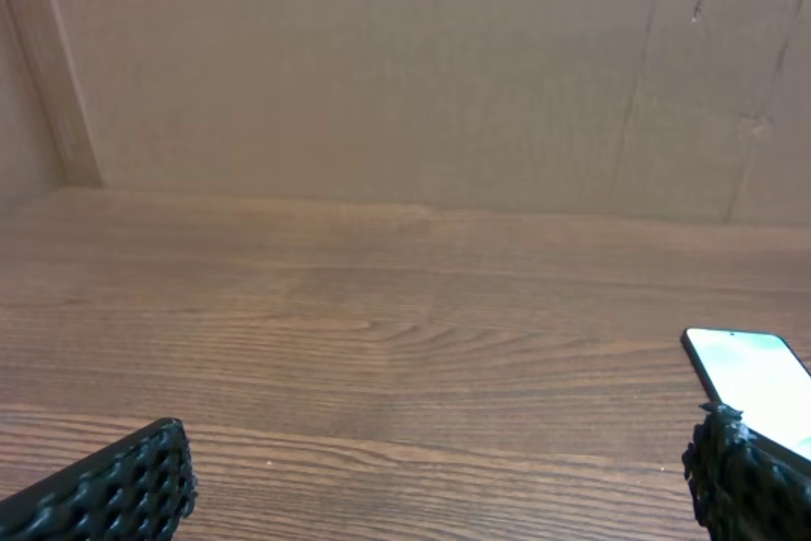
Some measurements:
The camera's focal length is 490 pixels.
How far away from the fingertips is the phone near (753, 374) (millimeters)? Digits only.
344

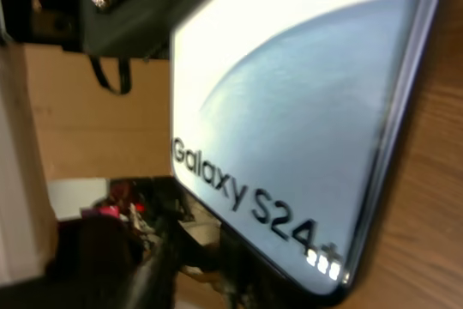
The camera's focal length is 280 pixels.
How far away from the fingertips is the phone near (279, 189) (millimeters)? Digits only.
45

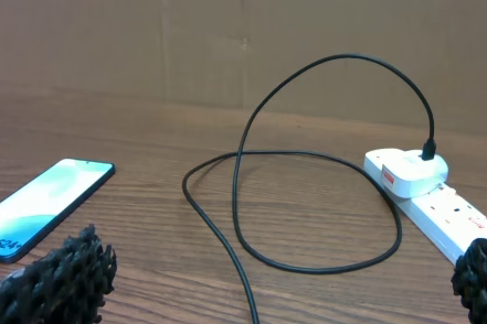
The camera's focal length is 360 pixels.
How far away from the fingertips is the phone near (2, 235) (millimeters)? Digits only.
371

